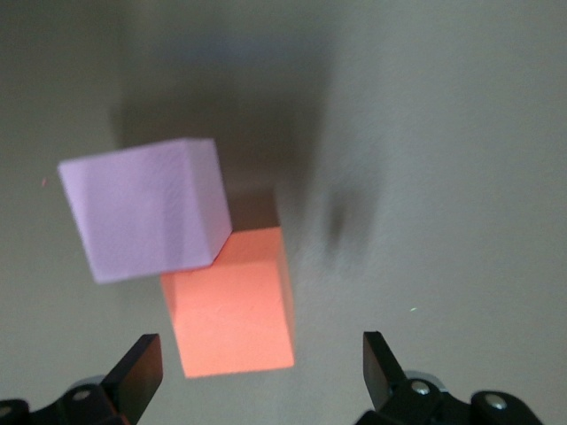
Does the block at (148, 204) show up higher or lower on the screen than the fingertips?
higher
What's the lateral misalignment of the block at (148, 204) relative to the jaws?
0.051 m to the left
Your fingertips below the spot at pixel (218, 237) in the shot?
yes
